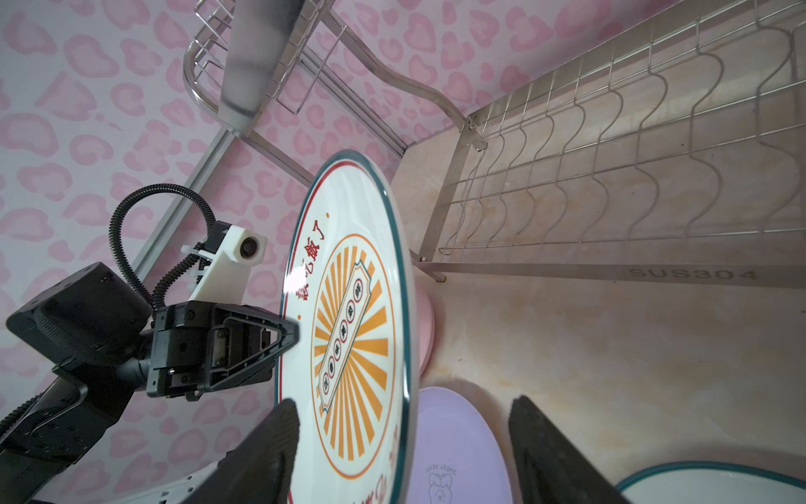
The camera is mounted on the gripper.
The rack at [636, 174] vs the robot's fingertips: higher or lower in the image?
higher

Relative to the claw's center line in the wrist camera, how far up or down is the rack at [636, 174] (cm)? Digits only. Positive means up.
2

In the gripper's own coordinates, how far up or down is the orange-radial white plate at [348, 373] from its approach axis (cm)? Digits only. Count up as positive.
-4

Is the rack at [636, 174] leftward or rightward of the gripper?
right

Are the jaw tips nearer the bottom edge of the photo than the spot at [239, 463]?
no

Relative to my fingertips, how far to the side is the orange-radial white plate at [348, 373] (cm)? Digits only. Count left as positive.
3

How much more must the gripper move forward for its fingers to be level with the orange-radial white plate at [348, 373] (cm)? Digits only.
5

